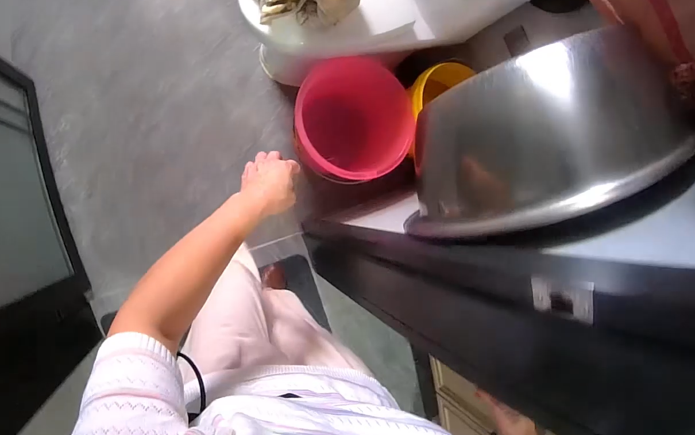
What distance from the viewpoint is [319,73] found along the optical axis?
0.873 metres

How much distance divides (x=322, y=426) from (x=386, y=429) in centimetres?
5.7

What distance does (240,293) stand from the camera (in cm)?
61.1

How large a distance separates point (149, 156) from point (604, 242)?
118.6 cm

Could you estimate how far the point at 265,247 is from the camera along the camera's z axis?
1.150 metres

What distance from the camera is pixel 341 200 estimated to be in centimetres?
135.0

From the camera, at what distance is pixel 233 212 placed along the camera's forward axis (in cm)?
39.2

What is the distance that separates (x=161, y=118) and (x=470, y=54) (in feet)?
3.425

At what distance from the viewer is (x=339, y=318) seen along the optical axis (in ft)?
4.342

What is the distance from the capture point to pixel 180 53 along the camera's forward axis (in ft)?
3.336

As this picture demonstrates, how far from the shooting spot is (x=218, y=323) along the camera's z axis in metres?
0.531

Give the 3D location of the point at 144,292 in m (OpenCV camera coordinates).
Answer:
(-0.183, 0.074, 0.284)

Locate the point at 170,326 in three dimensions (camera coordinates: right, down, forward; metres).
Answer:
(-0.158, 0.105, 0.286)

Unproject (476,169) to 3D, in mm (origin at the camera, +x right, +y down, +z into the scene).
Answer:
(197, -67, 507)

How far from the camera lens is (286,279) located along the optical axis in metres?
1.149
